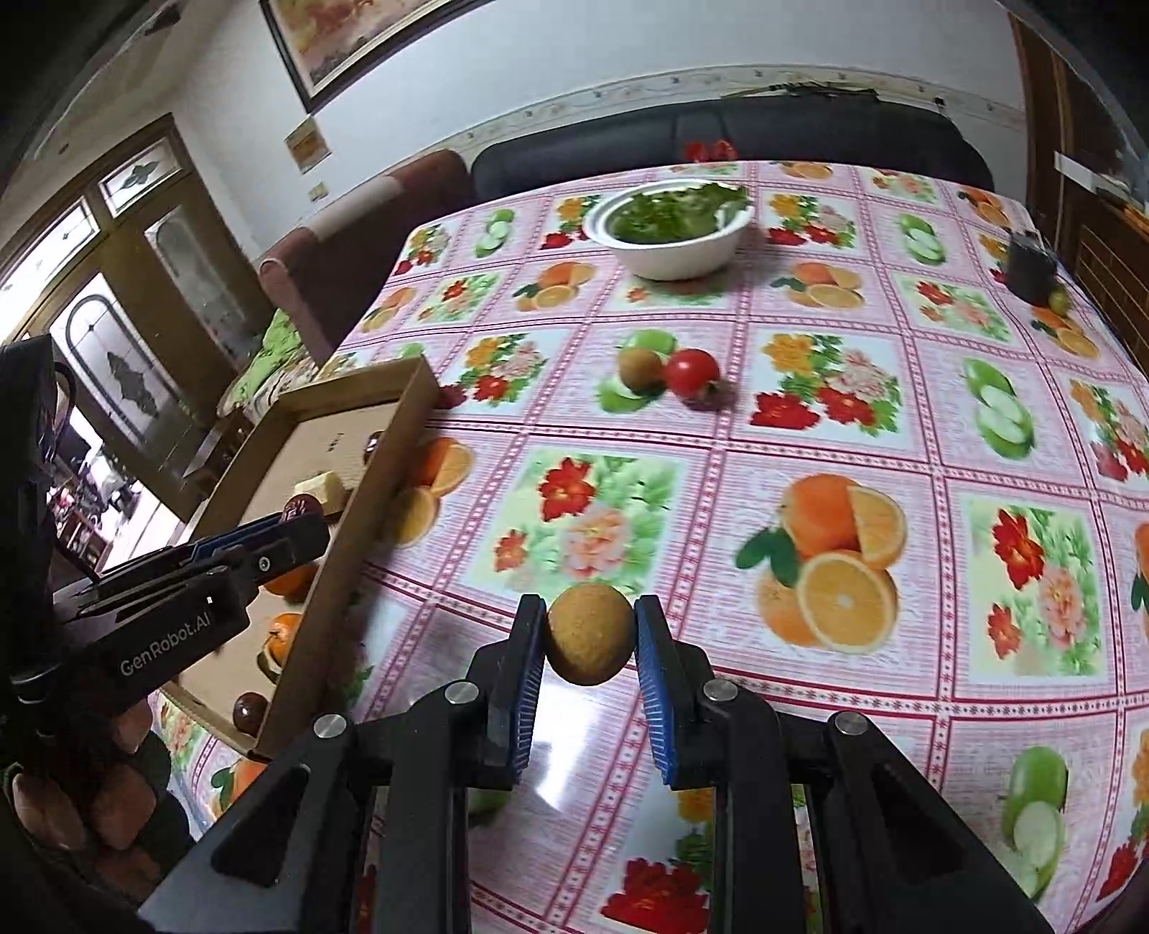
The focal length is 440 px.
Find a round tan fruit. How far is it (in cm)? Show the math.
Position in the image: (592, 617)
Edge pixels: (590, 582), (590, 685)
Size in the image = 685 - 582 = 103 px
Actual size: about 2.7 cm
Distance = focal length * actual size / size in the image = 440 * 2.7 / 103 = 11.5 cm
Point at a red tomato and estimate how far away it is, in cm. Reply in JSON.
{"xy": [691, 374], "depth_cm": 23.3}
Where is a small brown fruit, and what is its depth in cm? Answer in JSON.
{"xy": [640, 368], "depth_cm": 25.8}
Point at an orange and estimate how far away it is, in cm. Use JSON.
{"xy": [847, 601], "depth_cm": 15.8}
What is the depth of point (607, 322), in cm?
32.9
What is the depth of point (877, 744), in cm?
5.7
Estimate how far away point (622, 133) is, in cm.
108.5
